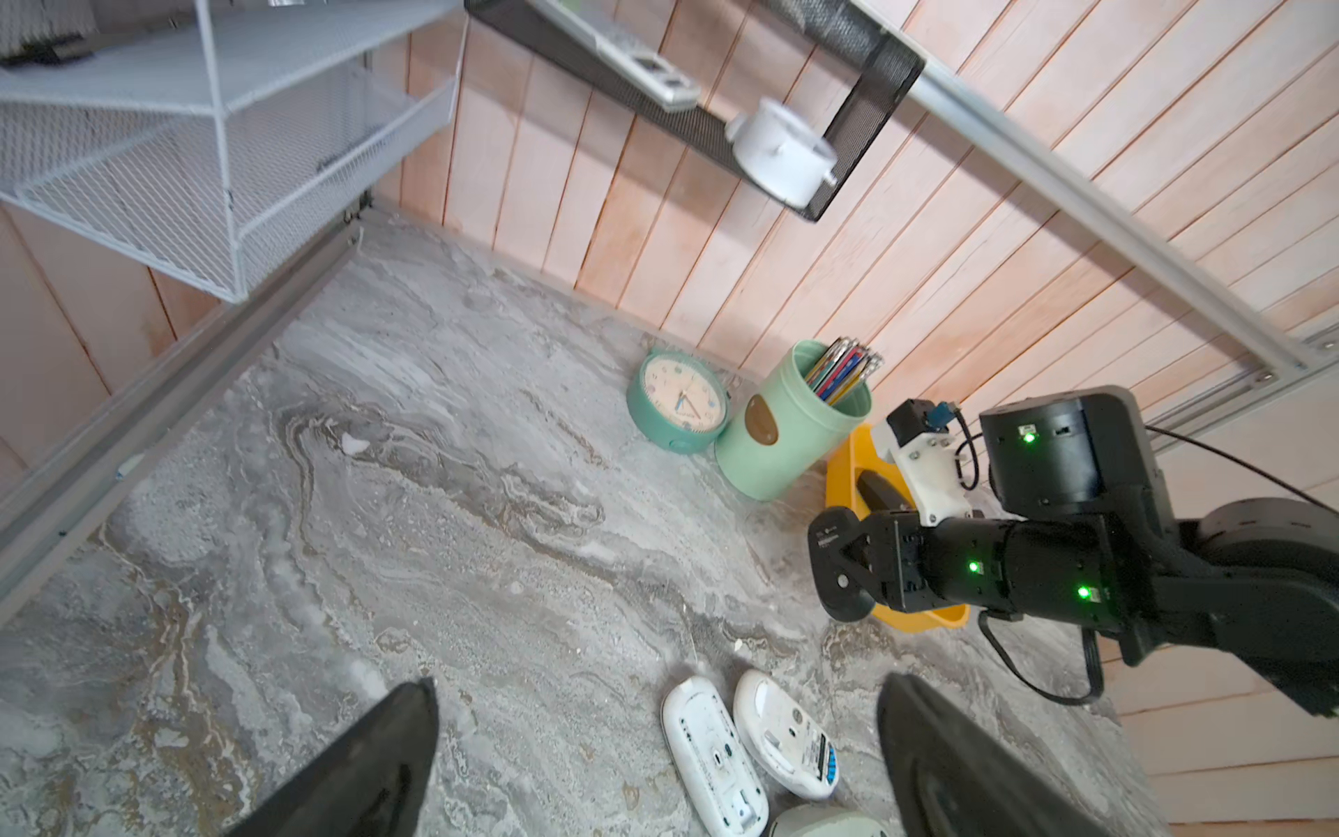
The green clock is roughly 11.6 cm across.
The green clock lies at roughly 55.0 cm from the camera.
